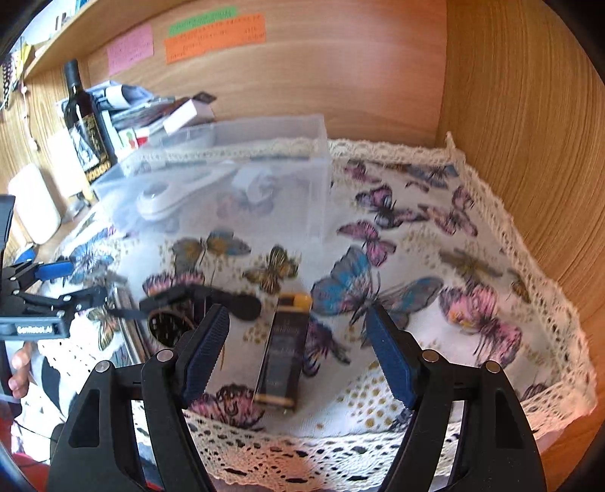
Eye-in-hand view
- point (168, 174) z-depth (mm): 168
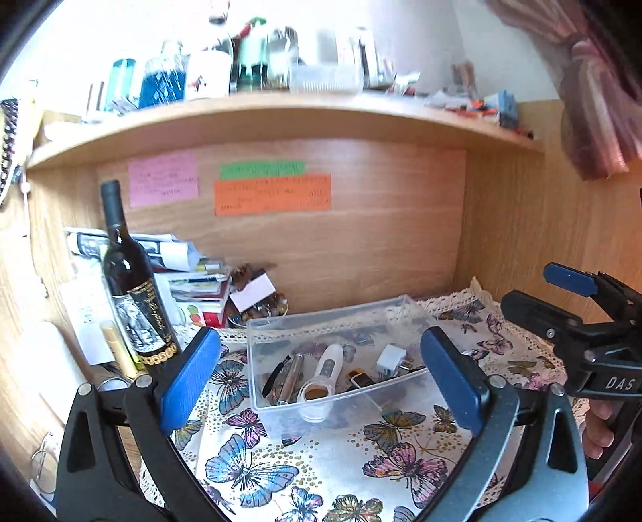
- point (506, 252) z-depth (mm): 377
